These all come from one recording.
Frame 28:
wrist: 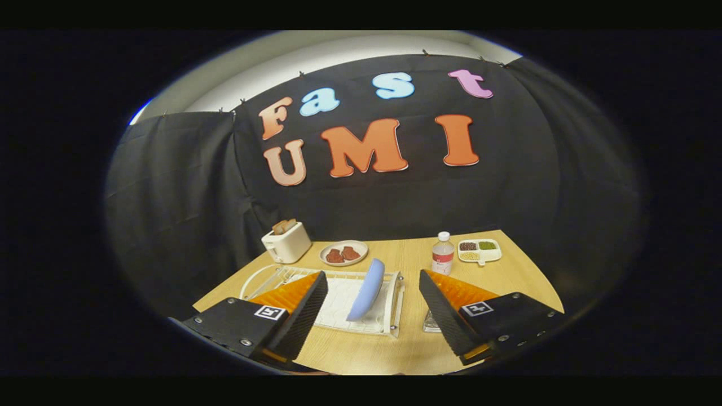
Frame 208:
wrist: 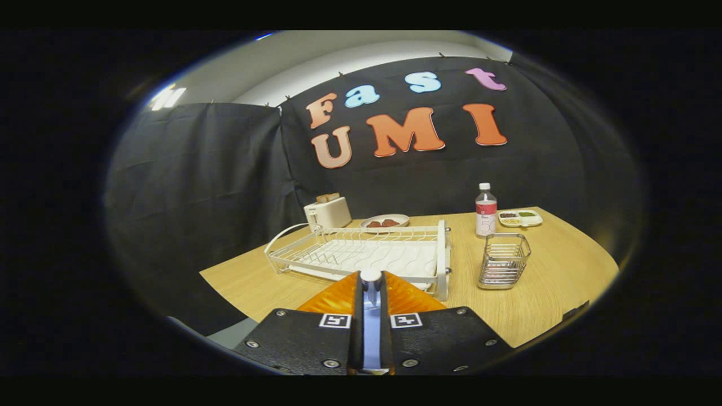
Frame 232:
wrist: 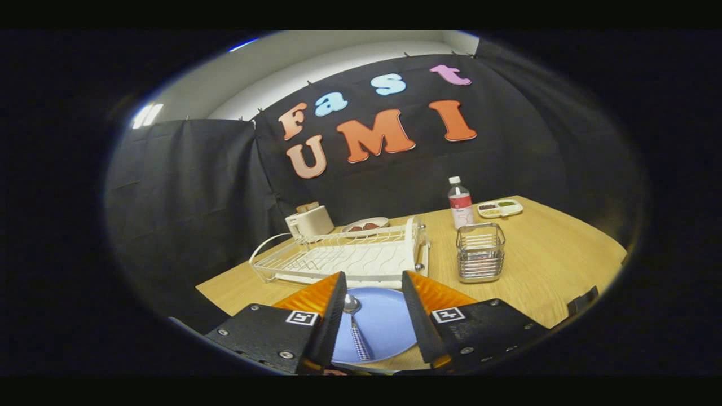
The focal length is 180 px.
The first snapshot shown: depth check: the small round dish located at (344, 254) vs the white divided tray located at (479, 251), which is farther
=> The small round dish
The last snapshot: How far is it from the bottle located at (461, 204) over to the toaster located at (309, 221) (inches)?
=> 22.4 inches
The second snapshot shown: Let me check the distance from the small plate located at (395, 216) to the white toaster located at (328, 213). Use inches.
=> 11.3 inches
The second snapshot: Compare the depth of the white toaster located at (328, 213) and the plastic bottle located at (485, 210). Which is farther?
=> The white toaster
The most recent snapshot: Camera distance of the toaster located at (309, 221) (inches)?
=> 29.1 inches
